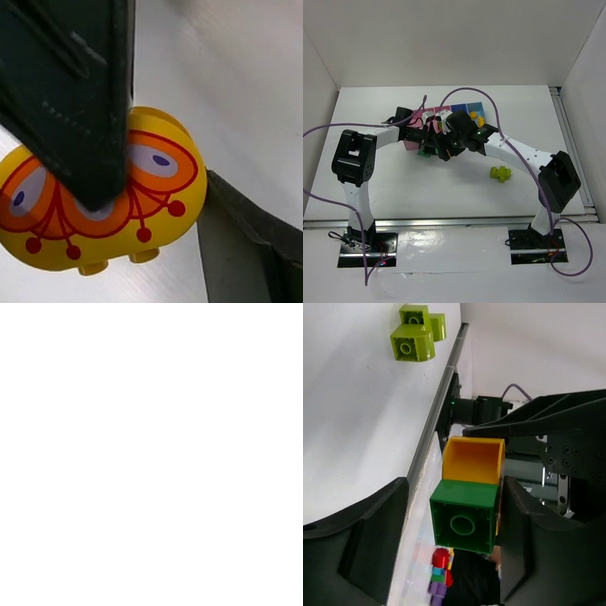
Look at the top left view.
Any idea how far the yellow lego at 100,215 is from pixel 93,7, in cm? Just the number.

6.0

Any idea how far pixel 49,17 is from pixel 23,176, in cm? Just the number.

5.3

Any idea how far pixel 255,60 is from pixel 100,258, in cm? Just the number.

17.0

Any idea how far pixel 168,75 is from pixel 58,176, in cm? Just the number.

16.9

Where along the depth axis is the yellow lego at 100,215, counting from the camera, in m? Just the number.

0.126

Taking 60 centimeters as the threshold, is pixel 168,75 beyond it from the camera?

No

